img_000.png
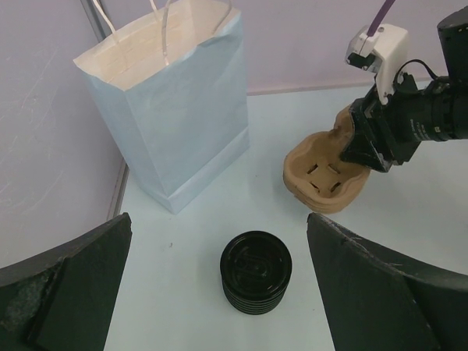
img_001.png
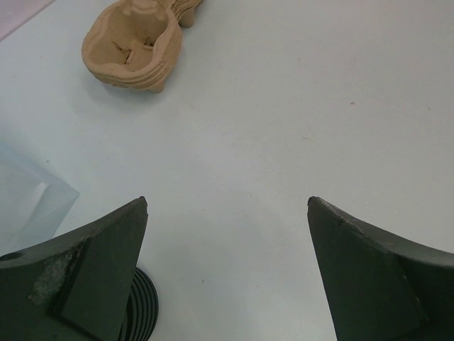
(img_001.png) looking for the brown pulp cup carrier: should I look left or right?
Left.
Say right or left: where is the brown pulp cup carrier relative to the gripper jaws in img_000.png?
Right.
